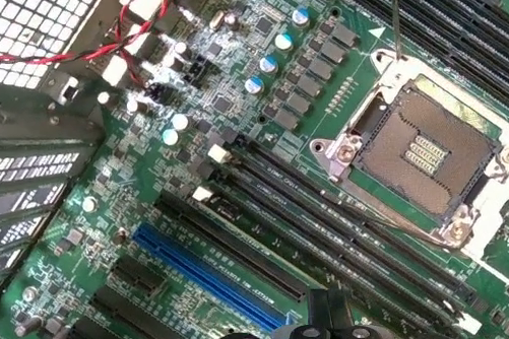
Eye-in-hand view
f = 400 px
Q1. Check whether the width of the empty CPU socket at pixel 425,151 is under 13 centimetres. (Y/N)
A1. Y

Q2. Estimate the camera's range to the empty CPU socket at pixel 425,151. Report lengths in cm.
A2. 20.8 centimetres

